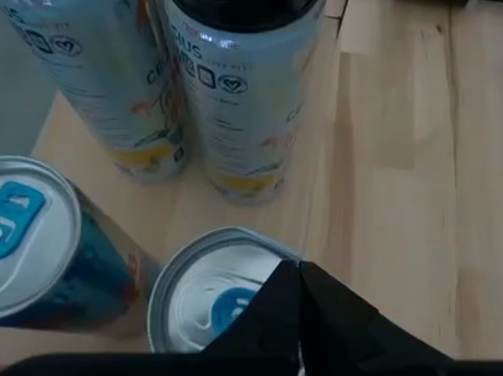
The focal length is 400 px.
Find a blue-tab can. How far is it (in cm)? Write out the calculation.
Position in the image: (20, 259)
Edges: (21, 327), (40, 162)
Size in pixels = sqrt((40 - 21)^2 + (327 - 162)^2) = 166 px
Physical size: about 5.1 cm
Distance = focal length * physical size / size in pixels = 400 * 5.1 / 166 = 12.3 cm
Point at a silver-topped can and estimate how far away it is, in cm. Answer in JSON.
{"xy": [245, 33], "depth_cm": 12.5}
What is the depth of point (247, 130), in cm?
17.4
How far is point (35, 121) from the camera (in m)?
1.366
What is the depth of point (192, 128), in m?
0.258
